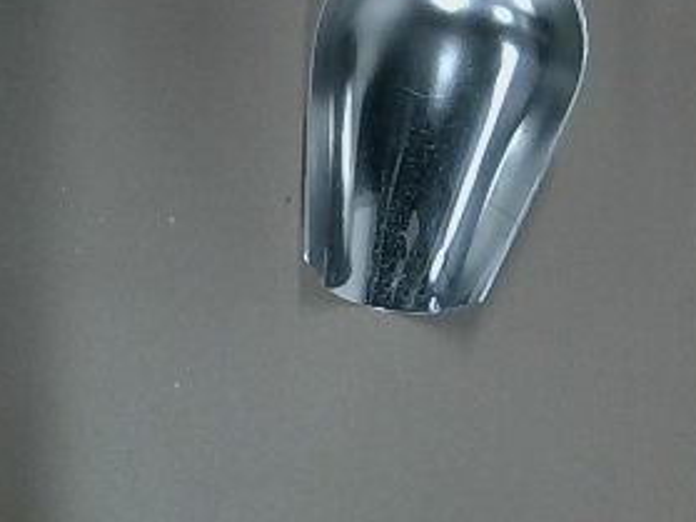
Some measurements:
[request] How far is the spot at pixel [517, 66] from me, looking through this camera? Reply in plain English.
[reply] Maybe 43.1 cm.
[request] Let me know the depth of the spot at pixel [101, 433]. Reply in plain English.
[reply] Roughly 44.4 cm from the viewpoint.
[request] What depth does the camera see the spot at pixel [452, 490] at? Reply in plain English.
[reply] The spot at pixel [452, 490] sits about 46.3 cm away.
